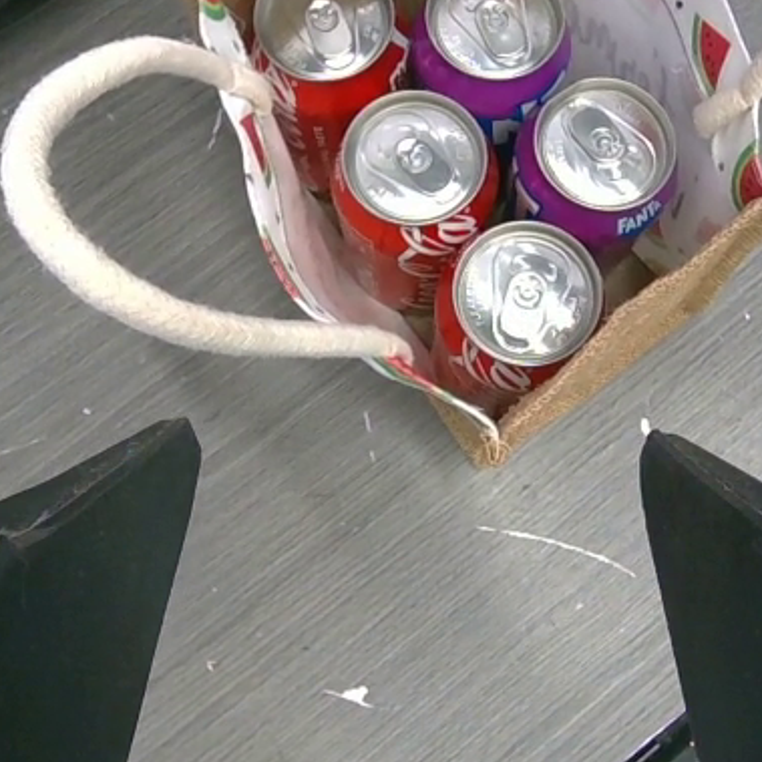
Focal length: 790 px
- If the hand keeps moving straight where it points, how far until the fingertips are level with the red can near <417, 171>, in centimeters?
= 15
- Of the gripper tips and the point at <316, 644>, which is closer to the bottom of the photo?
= the point at <316, 644>
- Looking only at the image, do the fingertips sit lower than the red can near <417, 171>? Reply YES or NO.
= YES
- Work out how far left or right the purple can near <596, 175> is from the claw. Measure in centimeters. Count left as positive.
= -6
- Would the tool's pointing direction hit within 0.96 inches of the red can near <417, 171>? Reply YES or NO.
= NO
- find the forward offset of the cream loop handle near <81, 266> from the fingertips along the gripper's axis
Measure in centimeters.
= 3
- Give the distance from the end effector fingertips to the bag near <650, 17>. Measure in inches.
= 9
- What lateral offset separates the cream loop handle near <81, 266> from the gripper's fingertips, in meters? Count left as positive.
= 0.07
